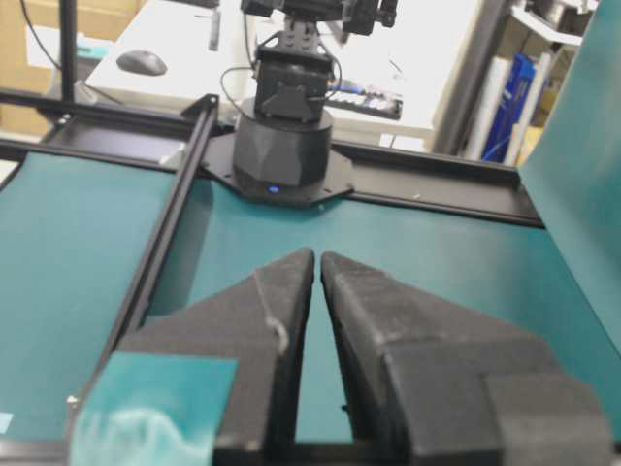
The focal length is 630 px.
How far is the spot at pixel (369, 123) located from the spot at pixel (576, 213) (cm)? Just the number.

54

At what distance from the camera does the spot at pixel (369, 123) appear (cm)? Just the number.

127

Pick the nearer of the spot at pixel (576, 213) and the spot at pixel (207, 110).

spot at pixel (576, 213)

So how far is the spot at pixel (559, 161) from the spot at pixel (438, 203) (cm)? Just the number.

19

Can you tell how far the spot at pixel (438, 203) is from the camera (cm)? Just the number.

87

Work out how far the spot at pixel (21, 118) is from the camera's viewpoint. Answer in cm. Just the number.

103

